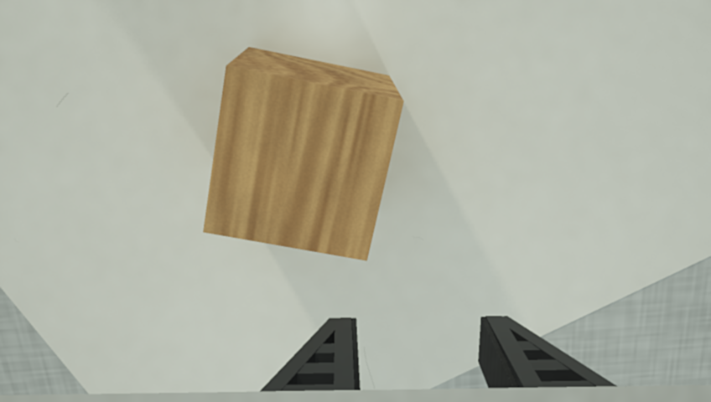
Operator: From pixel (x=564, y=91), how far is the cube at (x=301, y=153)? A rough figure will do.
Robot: 12 cm
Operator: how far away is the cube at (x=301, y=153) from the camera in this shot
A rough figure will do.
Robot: 22 cm
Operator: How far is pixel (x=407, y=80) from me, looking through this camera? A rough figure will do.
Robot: 27 cm
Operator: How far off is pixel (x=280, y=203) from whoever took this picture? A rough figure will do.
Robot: 22 cm
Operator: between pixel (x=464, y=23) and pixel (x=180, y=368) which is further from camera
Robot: pixel (x=180, y=368)
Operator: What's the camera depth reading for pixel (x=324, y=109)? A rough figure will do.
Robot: 21 cm
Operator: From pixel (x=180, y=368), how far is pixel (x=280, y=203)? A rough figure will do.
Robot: 13 cm
